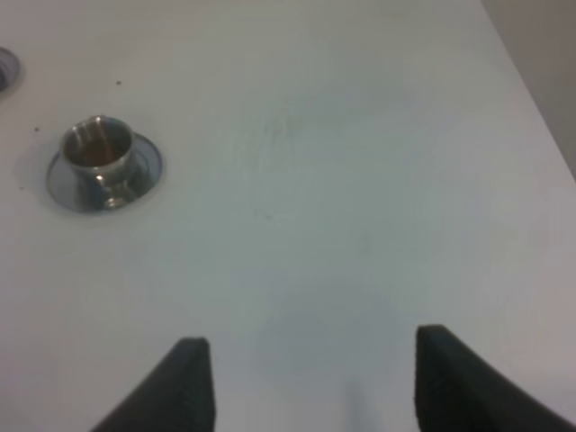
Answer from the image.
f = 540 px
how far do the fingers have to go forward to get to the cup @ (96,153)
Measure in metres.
0.334 m ahead.
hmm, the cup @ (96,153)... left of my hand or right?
My answer: left.
